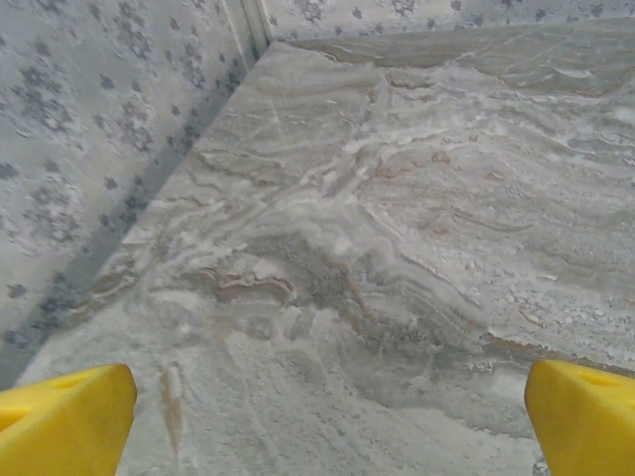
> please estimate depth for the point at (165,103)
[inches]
About 16.0 inches
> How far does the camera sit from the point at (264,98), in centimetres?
About 41.6 centimetres
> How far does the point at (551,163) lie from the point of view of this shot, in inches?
About 10.8 inches
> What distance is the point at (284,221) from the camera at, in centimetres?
About 29.1 centimetres
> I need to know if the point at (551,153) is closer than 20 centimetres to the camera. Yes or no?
No
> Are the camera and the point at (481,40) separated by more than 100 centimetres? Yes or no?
No
